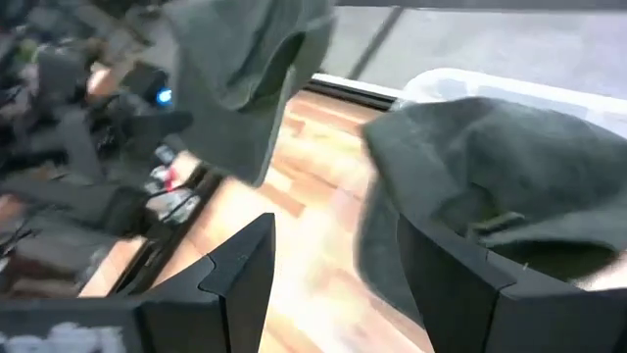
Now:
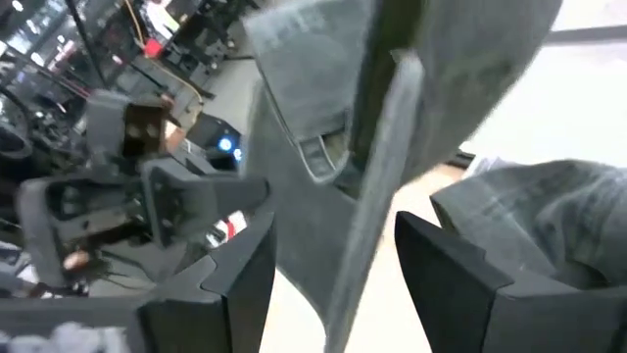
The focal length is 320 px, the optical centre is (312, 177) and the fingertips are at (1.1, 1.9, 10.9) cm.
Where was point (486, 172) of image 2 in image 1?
[409, 108]
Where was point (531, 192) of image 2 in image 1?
[446, 125]
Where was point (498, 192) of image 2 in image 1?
[417, 125]
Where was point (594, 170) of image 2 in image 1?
[499, 105]
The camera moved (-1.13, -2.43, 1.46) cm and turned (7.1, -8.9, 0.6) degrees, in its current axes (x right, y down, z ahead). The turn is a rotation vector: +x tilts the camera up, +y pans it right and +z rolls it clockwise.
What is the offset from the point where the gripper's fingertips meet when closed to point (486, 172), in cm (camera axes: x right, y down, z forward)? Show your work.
In image 1: (409, 108)
Lens distortion: small
Without the rotation = (409, 108) rotated by (-7.1, 8.9, -0.6) degrees = (463, 144)
Parallax in y = 144 - 172 = -28 px
Pixels from centre = 144 - 177 = -33 px
Depth = (focal length · move down - pixels from centre · move ahead) / parallax = (320 · (-2.43) - (-33) · 1.46) / (-28) = (-777.6 - (-48.18)) / (-28) = -729.42 / (-28) = 26.1 cm
Right of the camera = (x - centre x) · depth / focal length = (486 - 312) · 26.1 / 320 = 14.2 cm
Down from the camera = (y - centre y) · depth / focal length = (172 - 177) · 26.1 / 320 = -0.4 cm
From the fingertips = (right, down, depth) - fingertips = (14.2, -0.4, 26.1) - (1.1, 1.9, 10.9) = (13.1, -2.3, 15.2) cm
If I closed now, would that point be between the fingertips? no
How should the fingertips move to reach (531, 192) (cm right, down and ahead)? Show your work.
In image 1: (446, 125)
Lens distortion: small
Without the rotation = (446, 125) rotated by (-7.1, 8.9, -0.6) degrees = (506, 161)
Parallax in y = 161 - 192 = -31 px
Pixels from centre = 161 - 177 = -16 px
Depth = (focal length · move down - pixels from centre · move ahead) / parallax = (320 · (-2.43) - (-16) · 1.46) / (-31) = (-777.6 - (-23.36)) / (-31) = -754.24 / (-31) = 24.3 cm
Right of the camera ≈ 16.8 cm
Down from the camera ≈ 1.2 cm
From the fingertips = (right, down, depth) - fingertips = (16.8, 1.2, 24.3) - (1.1, 1.9, 10.9) = (15.7, -0.7, 13.4) cm
If I closed now, would that point be between the fingertips? no
